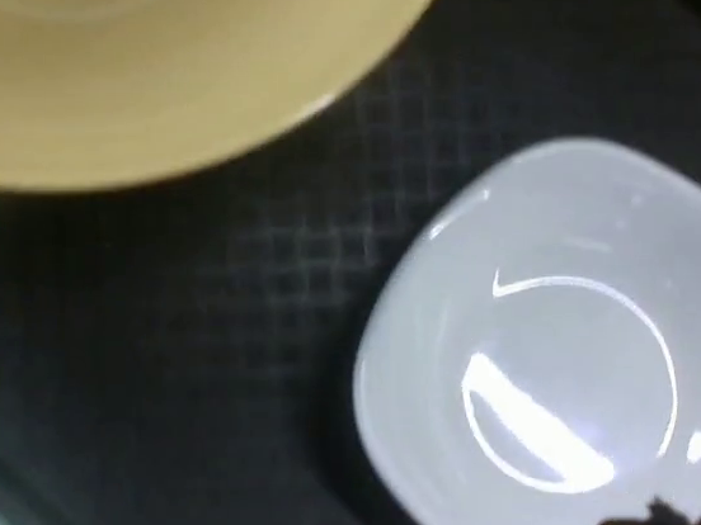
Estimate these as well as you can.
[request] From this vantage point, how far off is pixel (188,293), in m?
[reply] 0.346
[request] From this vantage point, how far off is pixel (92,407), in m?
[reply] 0.334
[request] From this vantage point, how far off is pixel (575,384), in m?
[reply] 0.350
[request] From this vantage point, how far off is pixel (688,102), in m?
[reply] 0.383
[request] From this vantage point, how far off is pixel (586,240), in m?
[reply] 0.347
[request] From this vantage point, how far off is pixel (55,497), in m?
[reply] 0.328
